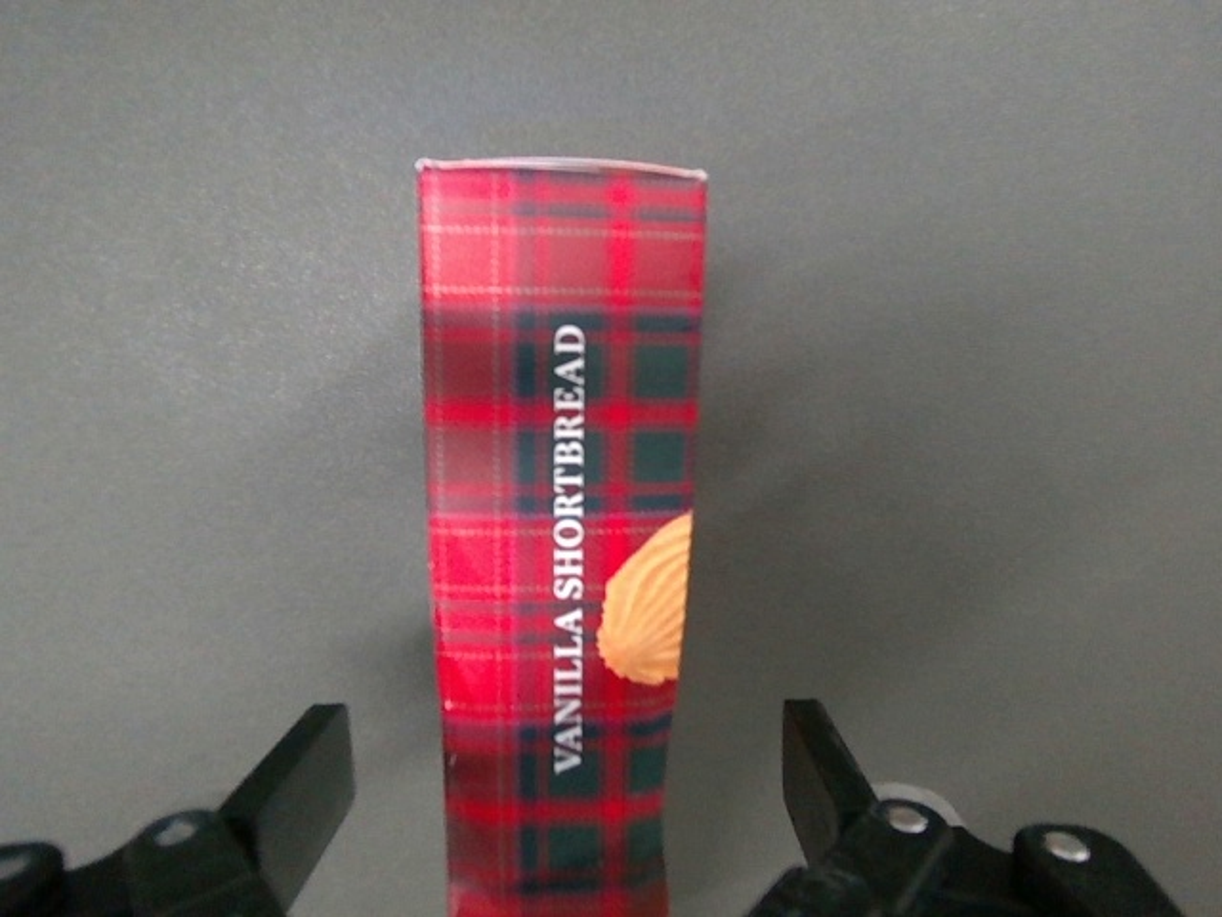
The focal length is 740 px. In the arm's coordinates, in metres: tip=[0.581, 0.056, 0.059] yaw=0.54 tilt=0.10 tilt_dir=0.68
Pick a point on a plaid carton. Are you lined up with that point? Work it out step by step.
Plaid carton: pixel (564, 574)
Going straight down, the gripper lands at: (561, 705)
Offset right in the image ≈ 0.001 m
Offset up in the image ≈ 0.044 m
Image right, in the arm's axes = (cos(yaw), sin(yaw)) = (cos(0.54), sin(0.54)) = (0.858, 0.514)
Image up, in the arm's axes = (-sin(yaw), cos(yaw)) = (-0.514, 0.858)
Move = offset right · image right + offset up · image up = 0.001 · (0.858, 0.514) + 0.044 · (-0.514, 0.858) = (-0.022, 0.038) m
Goal = tip + move = (0.581, 0.056) + (-0.022, 0.038) = (0.559, 0.094) m
Length of the move = √((-0.022)² + 0.038²) = 0.044 m
Lined up (within 0.02 m)? 0.044 ≥ 0.02, so no
